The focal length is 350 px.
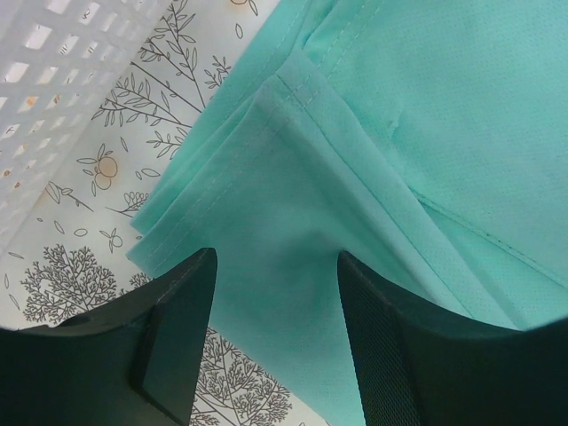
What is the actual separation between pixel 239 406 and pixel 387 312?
0.132 m

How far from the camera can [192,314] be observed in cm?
11.3

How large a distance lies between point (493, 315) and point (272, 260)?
0.324ft

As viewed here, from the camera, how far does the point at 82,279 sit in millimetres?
179

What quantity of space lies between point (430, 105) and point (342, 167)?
0.144 feet

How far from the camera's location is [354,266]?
0.398 ft

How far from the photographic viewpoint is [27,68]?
0.087 meters

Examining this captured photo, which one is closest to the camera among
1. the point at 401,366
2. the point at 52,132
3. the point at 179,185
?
the point at 401,366

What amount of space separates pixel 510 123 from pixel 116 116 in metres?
0.171

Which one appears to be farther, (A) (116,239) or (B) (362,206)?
(A) (116,239)

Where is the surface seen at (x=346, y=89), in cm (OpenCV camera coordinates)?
(2.9, -5.2, 14.3)

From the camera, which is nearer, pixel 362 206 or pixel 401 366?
pixel 401 366

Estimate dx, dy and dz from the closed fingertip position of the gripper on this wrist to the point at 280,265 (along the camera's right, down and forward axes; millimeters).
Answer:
(3, 5, 10)

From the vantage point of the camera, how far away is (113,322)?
0.073m

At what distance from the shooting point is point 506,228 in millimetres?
144

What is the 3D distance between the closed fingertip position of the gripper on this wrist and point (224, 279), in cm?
3.0

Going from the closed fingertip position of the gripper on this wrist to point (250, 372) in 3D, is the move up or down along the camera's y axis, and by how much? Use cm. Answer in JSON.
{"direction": "down", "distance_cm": 6.1}

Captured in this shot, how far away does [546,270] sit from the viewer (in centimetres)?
14.5

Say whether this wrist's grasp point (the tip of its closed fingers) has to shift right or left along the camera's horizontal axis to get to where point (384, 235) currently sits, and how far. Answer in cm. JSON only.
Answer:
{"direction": "right", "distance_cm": 4.7}

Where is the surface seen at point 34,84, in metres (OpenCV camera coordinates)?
(-0.067, -0.036, 0.094)

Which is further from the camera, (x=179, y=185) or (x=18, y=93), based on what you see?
(x=179, y=185)

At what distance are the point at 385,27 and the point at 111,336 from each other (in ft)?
0.472

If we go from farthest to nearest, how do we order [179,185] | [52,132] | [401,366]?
[179,185] > [52,132] > [401,366]

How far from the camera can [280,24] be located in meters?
0.143

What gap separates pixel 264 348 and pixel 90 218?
0.354 ft

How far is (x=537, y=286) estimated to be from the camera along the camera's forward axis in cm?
14.7

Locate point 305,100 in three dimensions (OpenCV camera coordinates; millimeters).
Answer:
(12, -47, 143)
